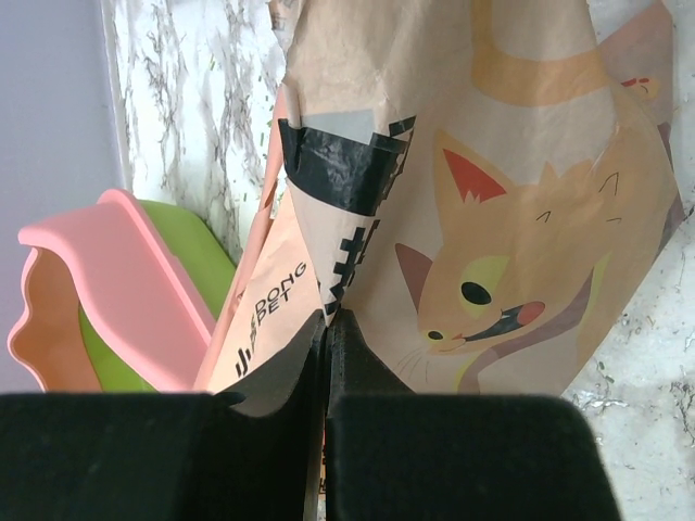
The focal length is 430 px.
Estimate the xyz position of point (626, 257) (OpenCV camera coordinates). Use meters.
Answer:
(0.110, -0.003, 0.169)

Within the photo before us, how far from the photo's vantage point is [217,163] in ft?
1.417

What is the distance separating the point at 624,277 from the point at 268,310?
0.149 metres

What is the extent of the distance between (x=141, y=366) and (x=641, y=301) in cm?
32.9

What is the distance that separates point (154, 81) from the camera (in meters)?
0.483

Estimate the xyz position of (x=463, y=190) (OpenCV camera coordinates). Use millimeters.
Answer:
(36, -25, 138)

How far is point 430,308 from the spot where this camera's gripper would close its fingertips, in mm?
36

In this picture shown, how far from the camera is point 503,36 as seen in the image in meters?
0.119

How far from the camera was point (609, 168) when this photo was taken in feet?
0.461

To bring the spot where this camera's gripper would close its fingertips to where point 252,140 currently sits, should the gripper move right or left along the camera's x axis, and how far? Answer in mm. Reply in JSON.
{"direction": "left", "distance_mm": 84}

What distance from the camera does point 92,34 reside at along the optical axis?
543 mm

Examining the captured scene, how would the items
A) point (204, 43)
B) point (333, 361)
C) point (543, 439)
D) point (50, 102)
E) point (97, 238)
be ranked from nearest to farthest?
point (543, 439)
point (333, 361)
point (97, 238)
point (204, 43)
point (50, 102)

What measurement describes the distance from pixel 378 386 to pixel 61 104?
62.0cm

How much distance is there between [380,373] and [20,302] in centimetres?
59.2

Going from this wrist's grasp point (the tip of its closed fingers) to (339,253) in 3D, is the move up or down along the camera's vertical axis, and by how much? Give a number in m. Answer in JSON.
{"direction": "up", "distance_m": 0.022}

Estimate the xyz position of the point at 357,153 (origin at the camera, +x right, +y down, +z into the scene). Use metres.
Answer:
(0.002, -0.029, 0.108)

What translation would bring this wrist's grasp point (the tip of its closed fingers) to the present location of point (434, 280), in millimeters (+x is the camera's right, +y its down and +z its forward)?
(36, -13, -1)

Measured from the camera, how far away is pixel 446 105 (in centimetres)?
11.9

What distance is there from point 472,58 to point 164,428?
121 millimetres

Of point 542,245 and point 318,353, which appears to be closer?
point 318,353

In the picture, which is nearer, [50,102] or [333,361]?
[333,361]

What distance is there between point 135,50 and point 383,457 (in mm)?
600

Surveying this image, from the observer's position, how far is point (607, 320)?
0.188 m

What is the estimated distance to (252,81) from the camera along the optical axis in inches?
14.95

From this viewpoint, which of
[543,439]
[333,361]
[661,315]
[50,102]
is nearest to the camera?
[543,439]

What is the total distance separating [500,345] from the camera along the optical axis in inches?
6.86

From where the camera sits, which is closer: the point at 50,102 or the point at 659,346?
the point at 659,346
